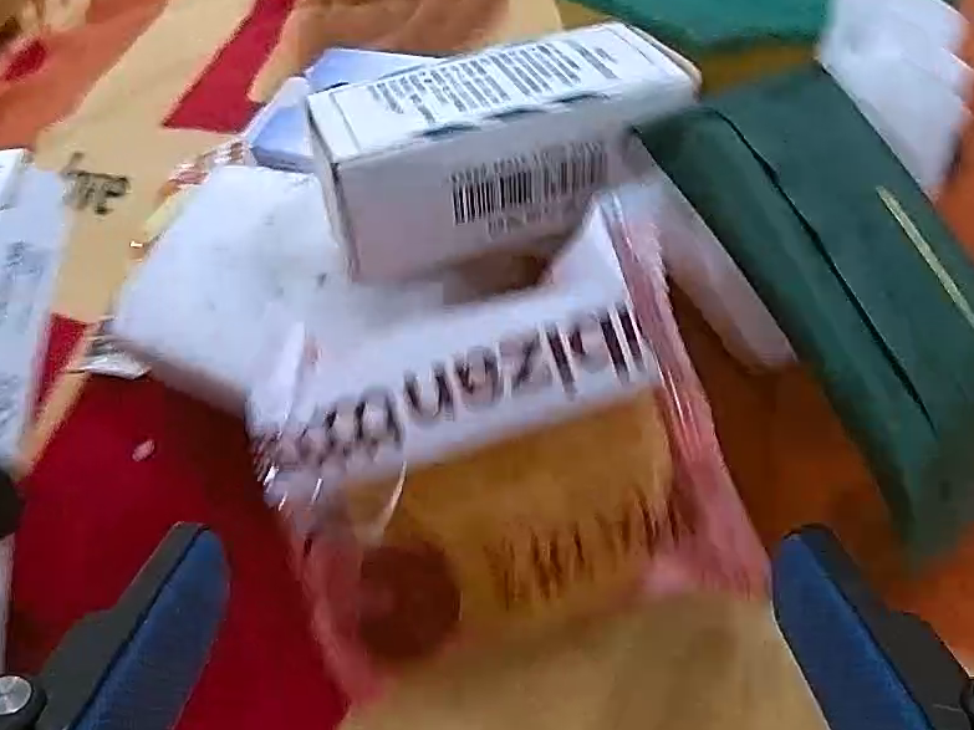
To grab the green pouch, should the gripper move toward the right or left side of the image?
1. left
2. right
2
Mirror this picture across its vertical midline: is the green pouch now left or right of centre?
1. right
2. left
2
